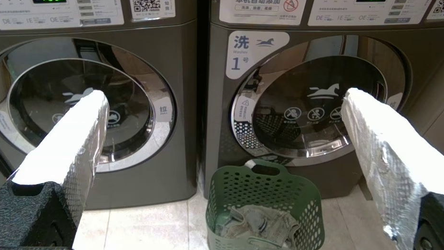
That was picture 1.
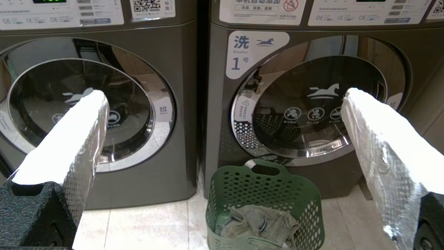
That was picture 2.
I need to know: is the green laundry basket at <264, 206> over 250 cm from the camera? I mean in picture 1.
No

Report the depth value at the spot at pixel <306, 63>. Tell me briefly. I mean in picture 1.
Depth: 83.7 cm.

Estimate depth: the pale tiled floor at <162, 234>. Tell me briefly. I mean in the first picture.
Depth: 126.6 cm.

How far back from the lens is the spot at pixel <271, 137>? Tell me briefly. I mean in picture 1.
104.4 cm from the camera.

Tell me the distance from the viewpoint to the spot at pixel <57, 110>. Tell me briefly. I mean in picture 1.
About 87.3 cm from the camera.

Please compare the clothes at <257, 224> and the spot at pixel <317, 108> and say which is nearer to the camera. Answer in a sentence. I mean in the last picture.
The spot at pixel <317, 108> is closer to the camera.

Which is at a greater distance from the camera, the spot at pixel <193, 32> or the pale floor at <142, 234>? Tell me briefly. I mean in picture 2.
The pale floor at <142, 234>.

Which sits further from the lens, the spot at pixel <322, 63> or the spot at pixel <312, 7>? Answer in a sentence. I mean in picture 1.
The spot at pixel <322, 63> is deeper.

